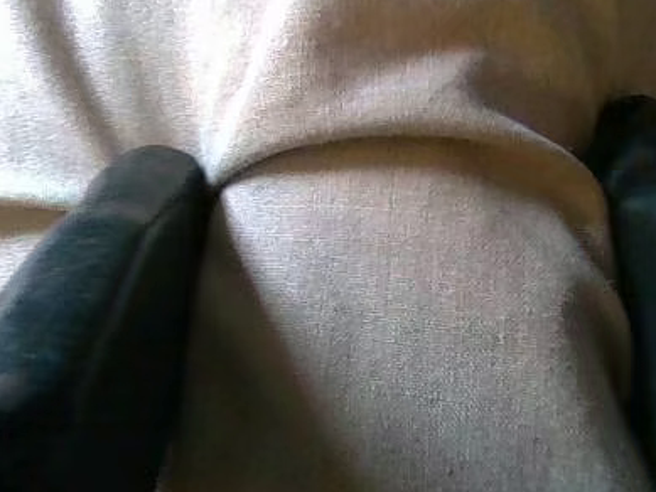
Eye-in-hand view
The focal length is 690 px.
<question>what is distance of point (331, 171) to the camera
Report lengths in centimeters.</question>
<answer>Somewhere near 8.0 centimeters.</answer>
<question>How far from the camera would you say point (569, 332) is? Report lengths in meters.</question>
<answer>Somewhere near 0.068 meters.</answer>
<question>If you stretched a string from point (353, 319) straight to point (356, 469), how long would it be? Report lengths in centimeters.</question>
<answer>About 1.5 centimeters.</answer>
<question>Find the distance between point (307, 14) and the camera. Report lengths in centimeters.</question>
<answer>Roughly 7.5 centimeters from the viewpoint.</answer>
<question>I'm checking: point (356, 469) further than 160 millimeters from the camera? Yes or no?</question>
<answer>no</answer>
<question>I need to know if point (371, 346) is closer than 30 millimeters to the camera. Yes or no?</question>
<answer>no</answer>
